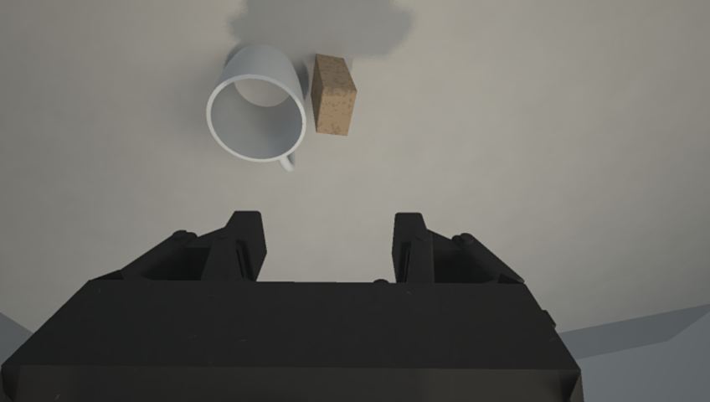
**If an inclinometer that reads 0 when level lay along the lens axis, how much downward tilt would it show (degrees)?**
about 47°

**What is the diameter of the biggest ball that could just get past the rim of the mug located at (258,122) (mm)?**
about 74 millimetres

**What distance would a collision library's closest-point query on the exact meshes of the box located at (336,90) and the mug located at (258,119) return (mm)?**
about 11 millimetres

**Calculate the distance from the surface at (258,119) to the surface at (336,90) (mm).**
about 112 millimetres

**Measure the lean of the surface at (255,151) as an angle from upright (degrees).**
about 0°

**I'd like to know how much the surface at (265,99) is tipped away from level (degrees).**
about 0°

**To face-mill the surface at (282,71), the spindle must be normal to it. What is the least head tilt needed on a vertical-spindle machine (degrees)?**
about 88°

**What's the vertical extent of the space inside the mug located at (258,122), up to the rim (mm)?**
about 98 millimetres

